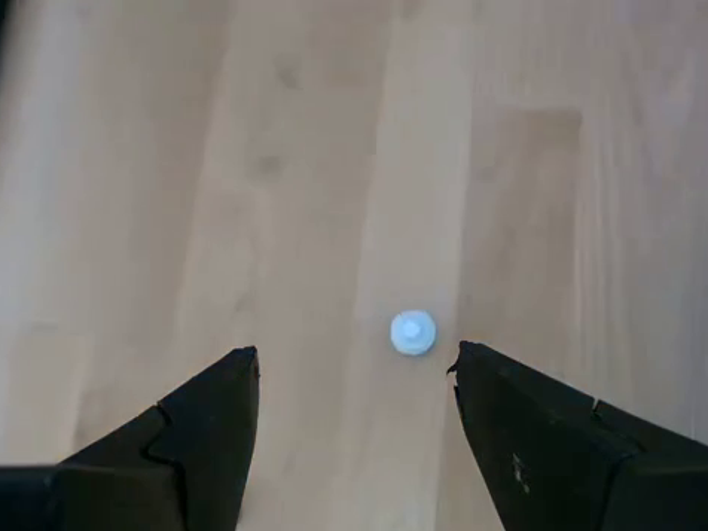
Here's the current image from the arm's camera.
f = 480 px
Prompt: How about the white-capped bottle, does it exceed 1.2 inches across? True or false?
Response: False

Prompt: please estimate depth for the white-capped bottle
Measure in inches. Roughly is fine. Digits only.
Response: 7

